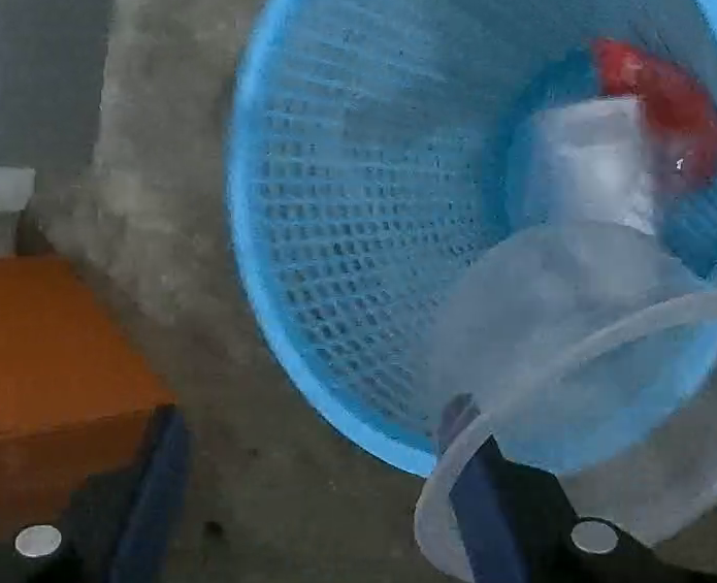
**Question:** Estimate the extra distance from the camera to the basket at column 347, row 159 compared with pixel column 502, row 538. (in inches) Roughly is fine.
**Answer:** 10

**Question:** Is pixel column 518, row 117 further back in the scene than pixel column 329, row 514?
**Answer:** No.

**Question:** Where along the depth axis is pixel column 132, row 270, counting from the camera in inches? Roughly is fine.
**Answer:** 32

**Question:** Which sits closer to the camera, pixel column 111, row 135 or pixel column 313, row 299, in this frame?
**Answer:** pixel column 313, row 299

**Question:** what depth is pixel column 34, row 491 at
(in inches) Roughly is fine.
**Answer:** 25

